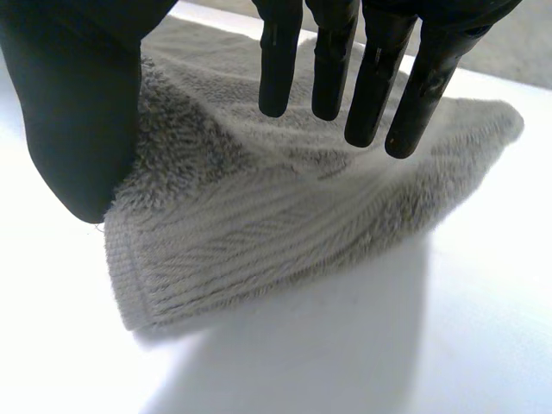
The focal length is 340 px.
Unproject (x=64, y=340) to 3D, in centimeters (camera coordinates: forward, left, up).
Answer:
(26.9, 16.7, -10.9)

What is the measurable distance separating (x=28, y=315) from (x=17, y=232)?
0.090 m

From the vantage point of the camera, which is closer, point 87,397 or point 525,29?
point 87,397

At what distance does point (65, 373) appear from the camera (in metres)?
0.254

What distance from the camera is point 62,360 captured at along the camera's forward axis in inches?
10.20

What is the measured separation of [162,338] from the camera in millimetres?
273

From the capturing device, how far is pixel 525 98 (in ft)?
1.652

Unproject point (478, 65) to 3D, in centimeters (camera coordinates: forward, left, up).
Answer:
(56.7, -34.6, 23.3)

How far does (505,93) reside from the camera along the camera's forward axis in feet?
1.668

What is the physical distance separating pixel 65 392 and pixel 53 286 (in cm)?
9.1

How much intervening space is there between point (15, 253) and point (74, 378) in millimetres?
136

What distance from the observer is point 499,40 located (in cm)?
53.9

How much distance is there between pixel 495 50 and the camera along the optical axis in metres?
0.548

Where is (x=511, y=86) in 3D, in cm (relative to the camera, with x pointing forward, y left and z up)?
(53.2, -37.8, 18.6)

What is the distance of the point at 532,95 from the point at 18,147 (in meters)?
0.711

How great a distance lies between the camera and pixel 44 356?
0.260 m

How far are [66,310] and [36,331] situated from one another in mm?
25

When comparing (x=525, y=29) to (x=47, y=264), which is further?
(x=525, y=29)

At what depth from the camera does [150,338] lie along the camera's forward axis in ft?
0.895

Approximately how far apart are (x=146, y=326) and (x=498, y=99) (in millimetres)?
546
